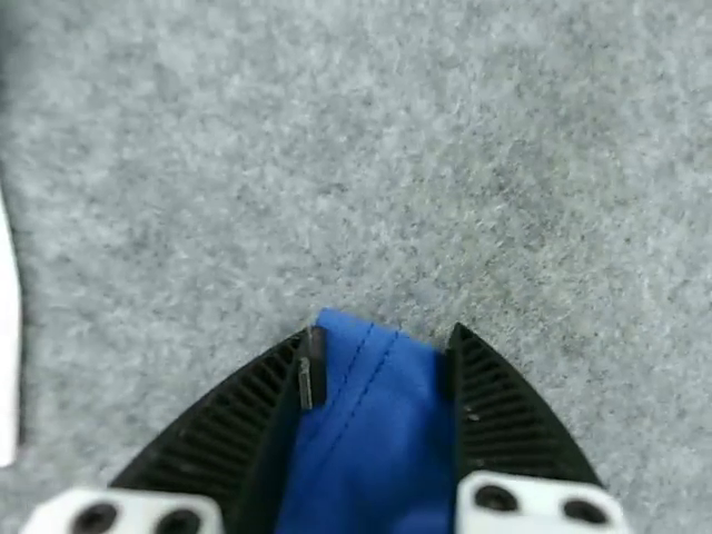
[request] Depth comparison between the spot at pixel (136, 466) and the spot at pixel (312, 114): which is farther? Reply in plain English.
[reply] Farther: the spot at pixel (312, 114)
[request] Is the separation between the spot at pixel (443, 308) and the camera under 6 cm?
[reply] No.
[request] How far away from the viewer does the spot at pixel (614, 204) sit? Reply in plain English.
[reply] Somewhere near 15.3 cm.
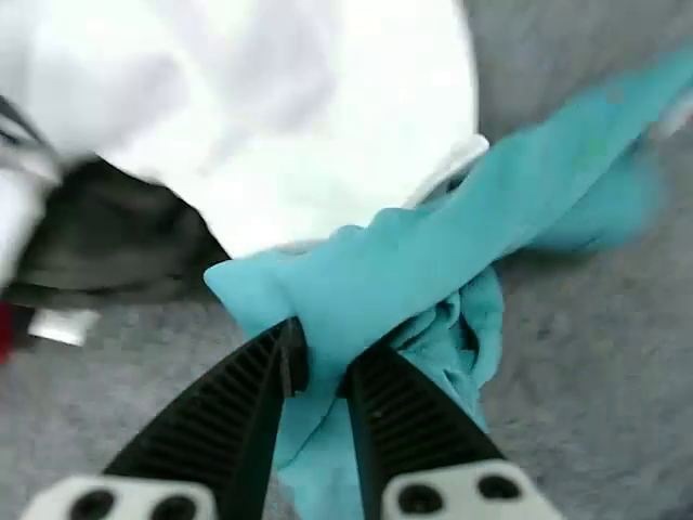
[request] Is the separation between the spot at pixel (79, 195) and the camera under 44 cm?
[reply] Yes.
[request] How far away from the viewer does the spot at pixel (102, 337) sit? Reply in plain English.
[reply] Somewhere near 22.8 cm.
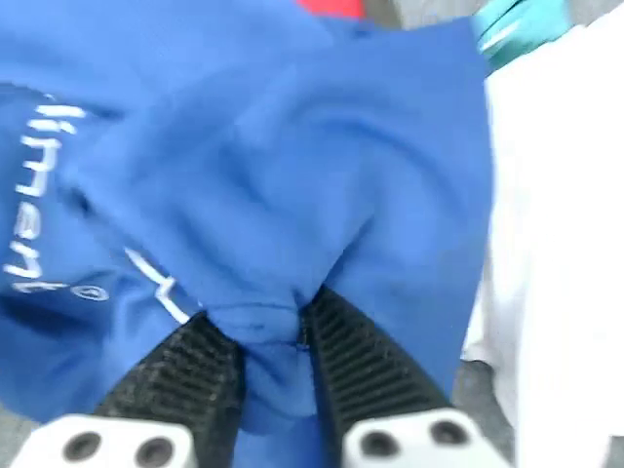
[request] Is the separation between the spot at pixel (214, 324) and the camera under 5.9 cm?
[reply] No.
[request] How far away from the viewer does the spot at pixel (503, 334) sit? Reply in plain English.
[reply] Somewhere near 20.2 cm.
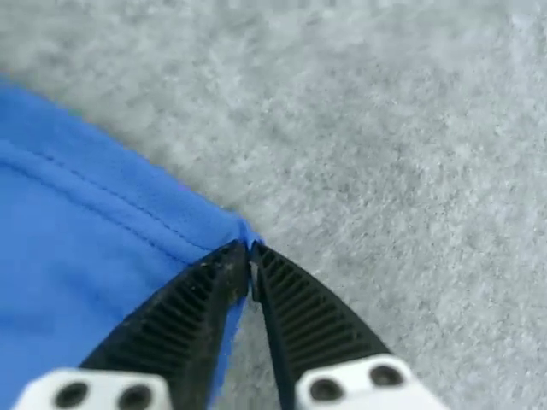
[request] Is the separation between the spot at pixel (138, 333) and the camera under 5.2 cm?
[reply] No.
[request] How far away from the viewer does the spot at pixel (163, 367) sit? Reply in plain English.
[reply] Somewhere near 8.3 cm.
